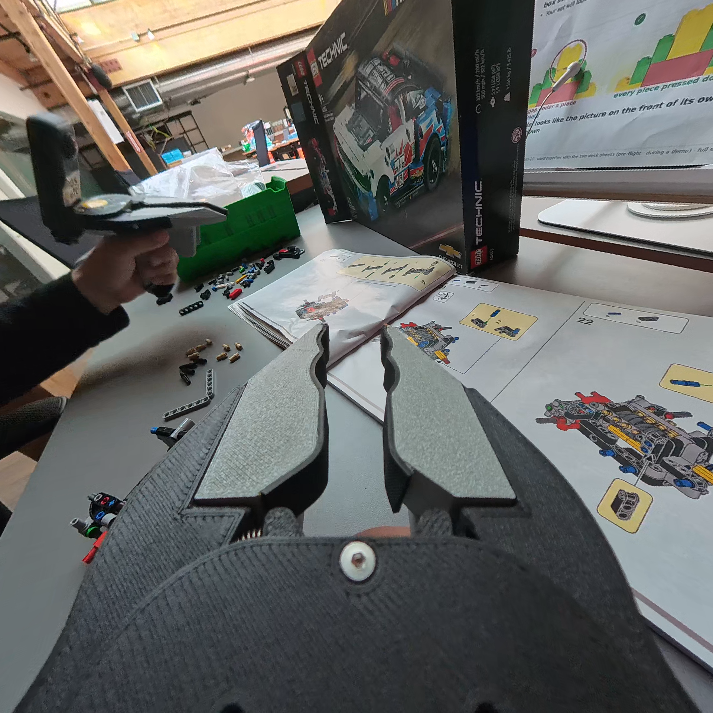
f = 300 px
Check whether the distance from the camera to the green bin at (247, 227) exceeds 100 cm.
No
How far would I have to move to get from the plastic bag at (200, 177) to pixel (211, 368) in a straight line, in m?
0.542 m
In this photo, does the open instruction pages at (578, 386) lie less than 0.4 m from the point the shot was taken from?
Yes
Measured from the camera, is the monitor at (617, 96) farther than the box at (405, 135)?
No
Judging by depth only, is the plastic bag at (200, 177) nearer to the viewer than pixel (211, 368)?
No
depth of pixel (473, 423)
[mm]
82 mm
